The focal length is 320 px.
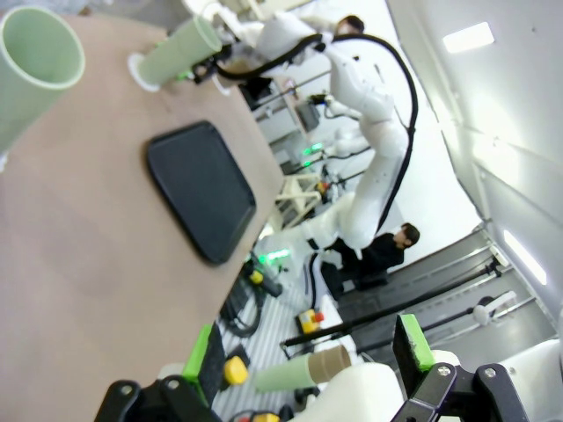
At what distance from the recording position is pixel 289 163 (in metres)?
2.44

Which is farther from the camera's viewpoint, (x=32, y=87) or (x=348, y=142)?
(x=348, y=142)

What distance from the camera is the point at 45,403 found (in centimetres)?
19.8

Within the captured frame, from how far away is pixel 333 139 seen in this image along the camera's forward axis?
7.789 feet

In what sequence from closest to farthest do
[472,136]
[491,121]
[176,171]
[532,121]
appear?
[176,171]
[532,121]
[491,121]
[472,136]

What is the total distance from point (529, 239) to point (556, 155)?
1465 millimetres

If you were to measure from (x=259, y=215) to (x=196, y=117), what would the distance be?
31.8cm

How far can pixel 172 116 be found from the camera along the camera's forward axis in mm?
626

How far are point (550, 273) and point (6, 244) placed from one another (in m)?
3.98

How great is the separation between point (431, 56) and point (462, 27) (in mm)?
1371

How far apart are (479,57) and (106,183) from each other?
10.661 feet

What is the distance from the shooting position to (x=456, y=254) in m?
3.87

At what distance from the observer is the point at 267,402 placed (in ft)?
2.60

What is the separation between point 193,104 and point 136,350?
60.1cm

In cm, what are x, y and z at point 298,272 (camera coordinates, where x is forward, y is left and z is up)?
(112.5, -5.6, -20.3)

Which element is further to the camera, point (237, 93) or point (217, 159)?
point (237, 93)

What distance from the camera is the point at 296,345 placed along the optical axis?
0.86 meters

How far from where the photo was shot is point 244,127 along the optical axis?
41.28 inches

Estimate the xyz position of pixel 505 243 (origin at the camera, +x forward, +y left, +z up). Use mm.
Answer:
(3643, -3060, -384)

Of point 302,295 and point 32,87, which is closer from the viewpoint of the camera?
point 32,87

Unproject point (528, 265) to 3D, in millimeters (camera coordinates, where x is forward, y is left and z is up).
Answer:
(2945, -2889, -588)

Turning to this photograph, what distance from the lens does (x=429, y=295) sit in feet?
2.47

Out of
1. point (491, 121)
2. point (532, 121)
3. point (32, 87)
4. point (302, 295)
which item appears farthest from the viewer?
point (491, 121)
